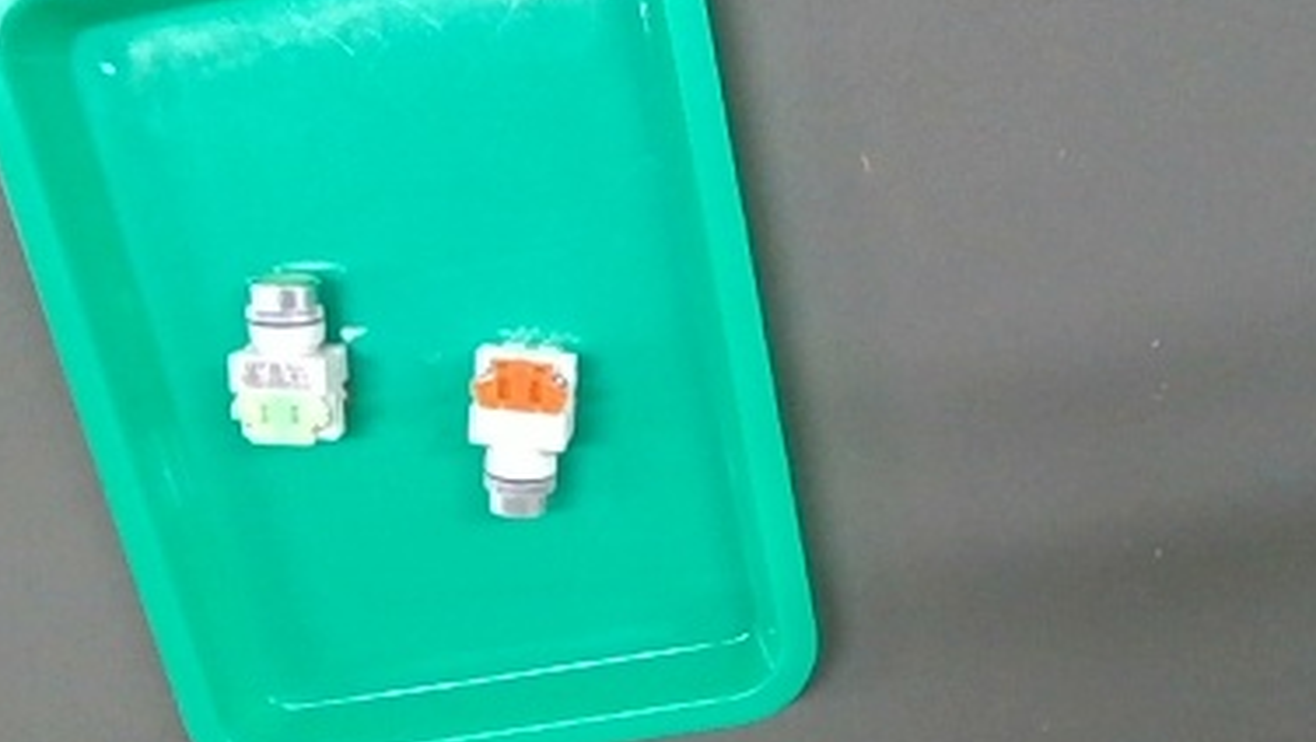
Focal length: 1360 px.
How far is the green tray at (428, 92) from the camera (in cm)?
51.7
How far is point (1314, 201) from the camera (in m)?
0.51
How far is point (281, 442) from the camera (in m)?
0.52
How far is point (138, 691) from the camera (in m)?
0.58
